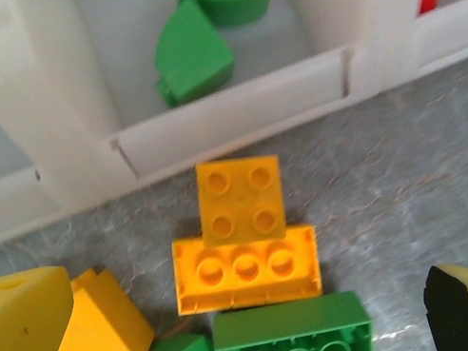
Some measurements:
> A horizontal line sweeps down the photo from the top edge. Which of the green lego seen at (319, 336) or the small orange-yellow rectangular plastic brick seen at (263, 272) does it touch first?
1. the green lego
2. the small orange-yellow rectangular plastic brick
2
> In image coordinates where y increases downward, which object has the bigger y value: the green lego seen at (319, 336) or the small orange-yellow rectangular plastic brick seen at (263, 272)?
1. the small orange-yellow rectangular plastic brick
2. the green lego
2
